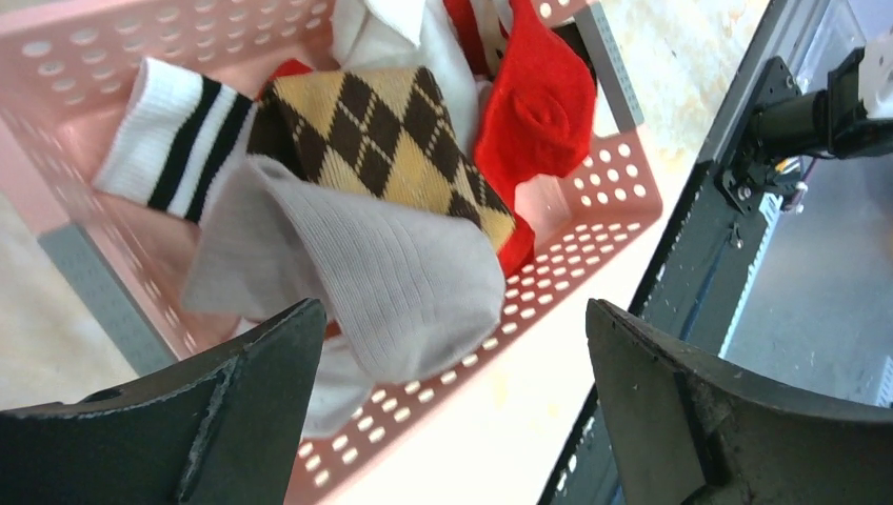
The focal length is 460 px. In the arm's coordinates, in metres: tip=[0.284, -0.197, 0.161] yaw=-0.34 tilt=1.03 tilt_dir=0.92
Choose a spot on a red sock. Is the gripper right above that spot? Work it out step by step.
Red sock: pixel (534, 137)
Spot straight below the gripper: (397, 306)
Gap right in the picture ~ 0.077 m
Gap up in the picture ~ 0.089 m
Picture right, in the arm's axes = (cos(yaw), sin(yaw)) = (cos(-0.34), sin(-0.34)) = (0.943, -0.333)
Picture up, in the arm's axes = (-sin(yaw), cos(yaw)) = (0.333, 0.943)
Move = gap right * picture right + gap up * picture up = 0.077 * (0.943, -0.333) + 0.089 * (0.333, 0.943) = (0.102, 0.058) m
Goal = tip + move = (0.284, -0.197) + (0.102, 0.058) = (0.386, -0.139) m
Distance to move = sqrt(0.102**2 + 0.058**2) = 0.117 m
Lined up (within 0.02 m)? 0.117 >= 0.02, so no
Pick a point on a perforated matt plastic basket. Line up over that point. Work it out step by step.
Perforated matt plastic basket: pixel (76, 42)
Spot straight below the gripper: (397, 306)
Gap right in the picture ~ -0.120 m
Gap up in the picture ~ 0.096 m
Picture right, in the arm's axes = (cos(yaw), sin(yaw)) = (cos(-0.34), sin(-0.34)) = (0.943, -0.333)
Picture up, in the arm's axes = (-sin(yaw), cos(yaw)) = (0.333, 0.943)
Move = gap right * picture right + gap up * picture up = -0.120 * (0.943, -0.333) + 0.096 * (0.333, 0.943) = (-0.081, 0.130) m
Goal = tip + move = (0.284, -0.197) + (-0.081, 0.130) = (0.203, -0.067) m
Distance to move = sqrt((-0.081)**2 + 0.130**2) = 0.153 m
Lined up already (within 0.02 m)? 0.153 >= 0.02, so no
